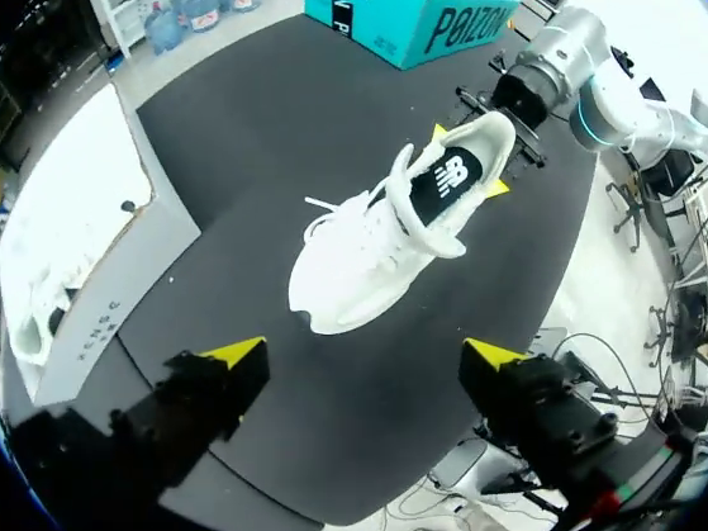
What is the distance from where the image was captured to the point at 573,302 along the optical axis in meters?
1.167

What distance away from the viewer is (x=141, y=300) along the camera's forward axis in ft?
0.803

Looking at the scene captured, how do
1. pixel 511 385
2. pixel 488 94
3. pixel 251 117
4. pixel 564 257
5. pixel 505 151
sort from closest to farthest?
pixel 511 385, pixel 505 151, pixel 488 94, pixel 251 117, pixel 564 257

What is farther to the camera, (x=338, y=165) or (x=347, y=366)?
(x=338, y=165)

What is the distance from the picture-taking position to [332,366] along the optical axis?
10.39 inches

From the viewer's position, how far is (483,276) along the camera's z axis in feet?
0.991

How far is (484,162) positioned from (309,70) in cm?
29.6

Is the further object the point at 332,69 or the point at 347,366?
the point at 332,69

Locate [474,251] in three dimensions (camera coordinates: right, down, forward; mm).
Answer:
(148, -16, 307)

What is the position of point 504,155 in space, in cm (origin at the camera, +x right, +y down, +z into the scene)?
(15.4, -11.1, 22.5)

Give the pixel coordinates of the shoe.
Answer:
(394, 237)

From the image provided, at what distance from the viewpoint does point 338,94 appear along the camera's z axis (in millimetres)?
326

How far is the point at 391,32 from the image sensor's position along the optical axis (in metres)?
0.291

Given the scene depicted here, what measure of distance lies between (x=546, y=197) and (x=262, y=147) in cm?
43.5

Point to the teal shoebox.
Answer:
(407,9)

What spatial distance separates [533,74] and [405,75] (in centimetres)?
23.5

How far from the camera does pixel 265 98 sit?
1.023 feet

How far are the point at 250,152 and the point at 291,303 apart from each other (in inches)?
7.89

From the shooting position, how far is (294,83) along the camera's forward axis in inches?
12.68
